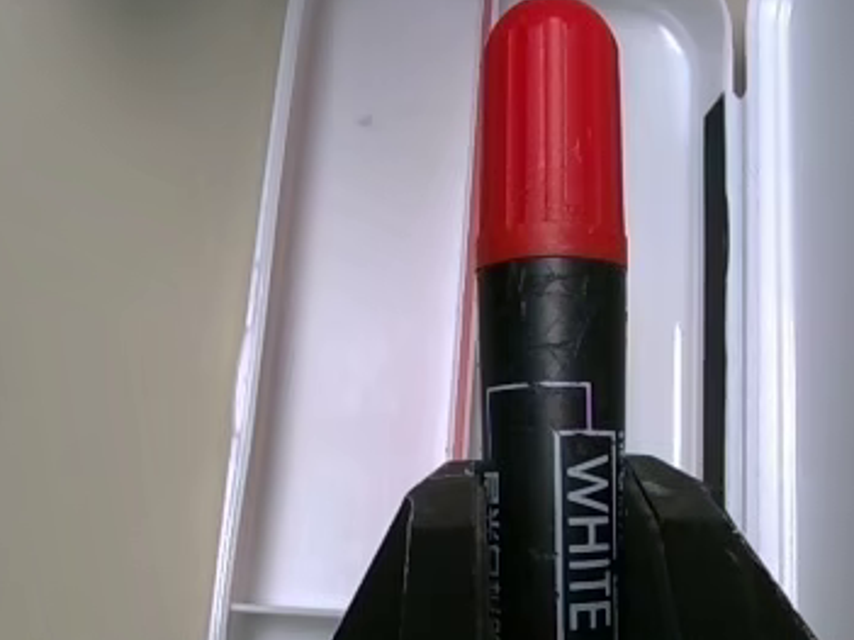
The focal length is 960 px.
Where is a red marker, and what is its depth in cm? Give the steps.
Location: (551, 122)
Edge pixels: (485, 442), (621, 442)
Apparent size = 621 - 485 = 136 px
True size ~ 1.5 cm
Distance from the camera = focal length * true size / apparent size = 960 * 1.5 / 136 = 10.6 cm
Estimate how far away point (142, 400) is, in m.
0.169
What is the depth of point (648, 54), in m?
0.197
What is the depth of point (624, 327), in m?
0.110
